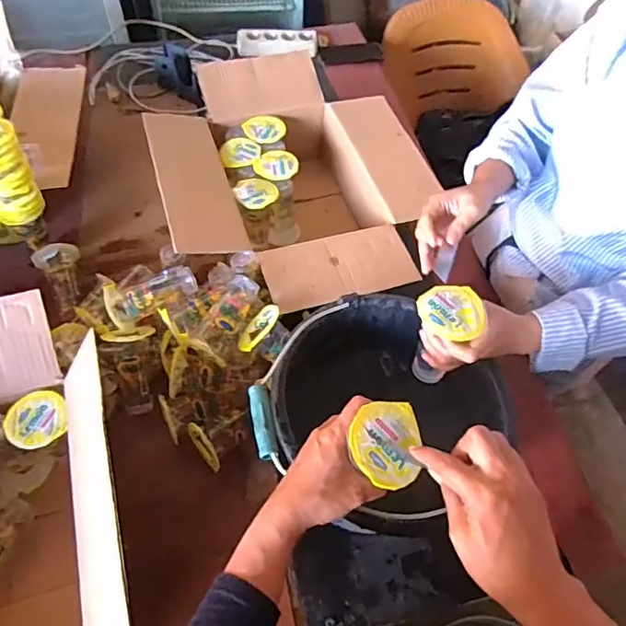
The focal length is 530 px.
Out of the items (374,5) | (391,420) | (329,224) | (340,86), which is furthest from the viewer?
(374,5)

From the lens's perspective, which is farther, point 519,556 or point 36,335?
point 36,335

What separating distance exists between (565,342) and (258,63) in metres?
0.76

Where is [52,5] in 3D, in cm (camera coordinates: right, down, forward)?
(-65.9, -77.8, 133.2)

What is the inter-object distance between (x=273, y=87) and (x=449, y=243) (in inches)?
23.64

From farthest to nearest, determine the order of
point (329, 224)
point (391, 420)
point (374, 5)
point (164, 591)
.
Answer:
point (374, 5), point (329, 224), point (164, 591), point (391, 420)

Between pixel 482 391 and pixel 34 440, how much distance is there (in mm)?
542

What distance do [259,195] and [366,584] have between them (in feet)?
1.98

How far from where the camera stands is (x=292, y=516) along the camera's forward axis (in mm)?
434

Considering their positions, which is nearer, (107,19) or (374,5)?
(107,19)

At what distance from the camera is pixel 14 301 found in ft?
2.20

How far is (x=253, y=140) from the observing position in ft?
3.15

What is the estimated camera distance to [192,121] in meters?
0.94

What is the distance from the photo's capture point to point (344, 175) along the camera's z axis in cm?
101.6

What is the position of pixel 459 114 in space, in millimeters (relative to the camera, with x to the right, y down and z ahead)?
(432, -583, 1545)

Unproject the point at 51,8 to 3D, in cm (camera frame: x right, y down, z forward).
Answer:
(-66.7, -77.5, 133.9)

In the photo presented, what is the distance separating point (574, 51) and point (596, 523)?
2.123 ft

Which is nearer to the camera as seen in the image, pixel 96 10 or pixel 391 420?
pixel 391 420

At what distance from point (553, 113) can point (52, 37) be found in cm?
131.2

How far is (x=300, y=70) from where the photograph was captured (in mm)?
1014

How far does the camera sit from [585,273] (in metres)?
0.72

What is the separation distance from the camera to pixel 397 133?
982mm

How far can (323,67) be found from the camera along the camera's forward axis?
51.05 inches
